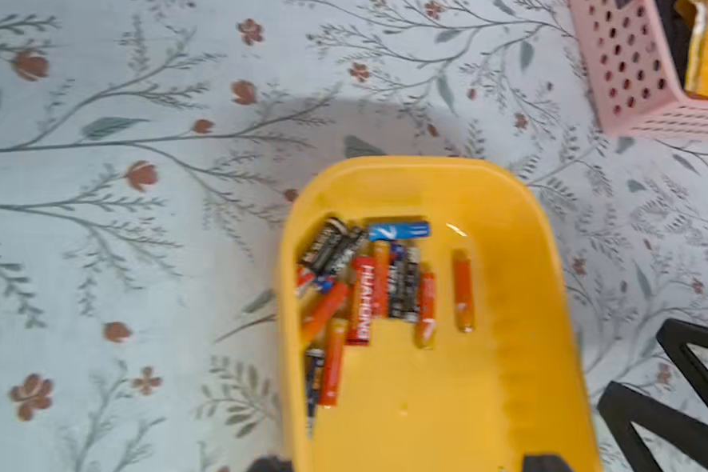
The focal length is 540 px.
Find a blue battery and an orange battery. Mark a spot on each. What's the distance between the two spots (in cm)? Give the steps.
Blue battery: at (387, 230), depth: about 32.3 cm
Orange battery: at (461, 256), depth: about 34.6 cm
Gap across the image: about 5.0 cm
Depth gap = 34.6 - 32.3 = 2.3 cm
Straight-line distance = sqrt(gap across the image^2 + depth gap^2) = sqrt(5.0^2 + 2.3^2) = 5.5 cm
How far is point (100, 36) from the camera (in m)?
0.287
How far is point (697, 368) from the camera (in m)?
0.295
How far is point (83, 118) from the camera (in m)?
0.273
